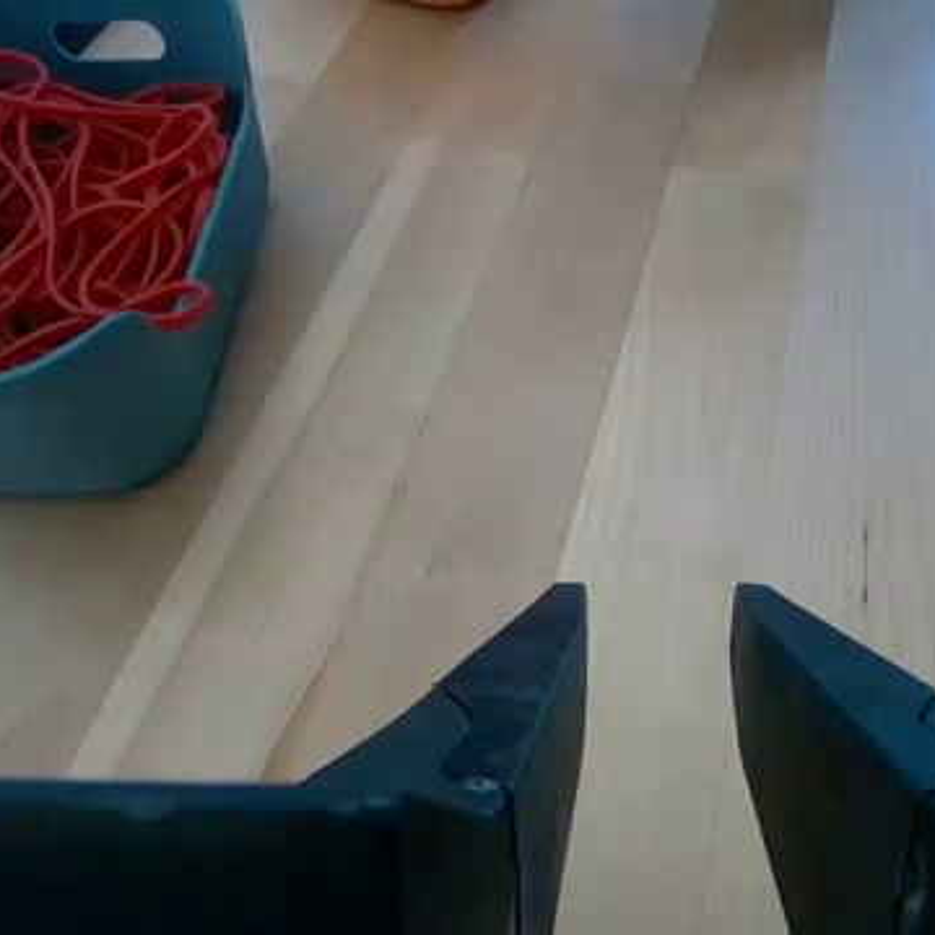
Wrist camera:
The blue basket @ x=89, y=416, relative to the gripper: left side or right side? -> left
Along the viewing direction, how far away is the blue basket? Use millimetres. -> 190
